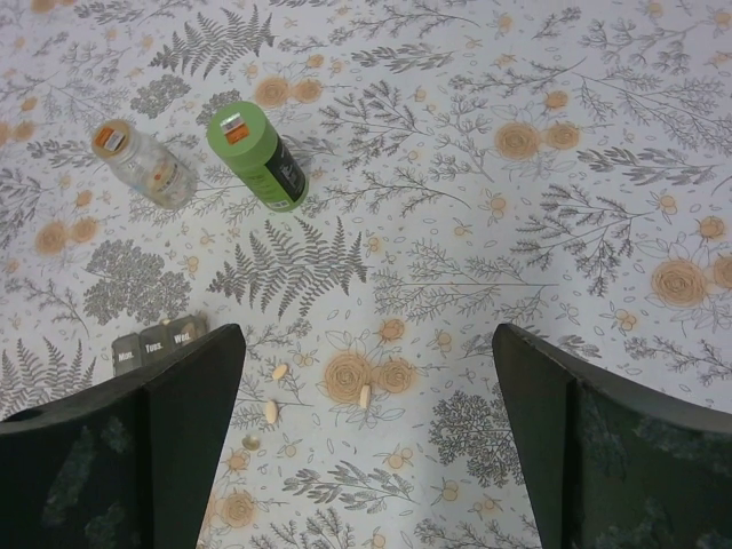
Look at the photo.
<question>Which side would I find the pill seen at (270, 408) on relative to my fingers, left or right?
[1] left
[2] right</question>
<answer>1</answer>
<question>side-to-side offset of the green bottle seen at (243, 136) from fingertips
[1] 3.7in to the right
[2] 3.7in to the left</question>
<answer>2</answer>
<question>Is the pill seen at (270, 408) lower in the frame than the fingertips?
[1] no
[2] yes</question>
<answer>2</answer>
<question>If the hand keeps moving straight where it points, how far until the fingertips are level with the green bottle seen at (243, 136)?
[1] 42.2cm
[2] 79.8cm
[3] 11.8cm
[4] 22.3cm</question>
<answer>4</answer>
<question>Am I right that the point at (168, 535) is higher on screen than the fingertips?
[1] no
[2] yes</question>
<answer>1</answer>
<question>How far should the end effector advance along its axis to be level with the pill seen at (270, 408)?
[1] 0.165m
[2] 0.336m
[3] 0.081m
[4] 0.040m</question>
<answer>3</answer>
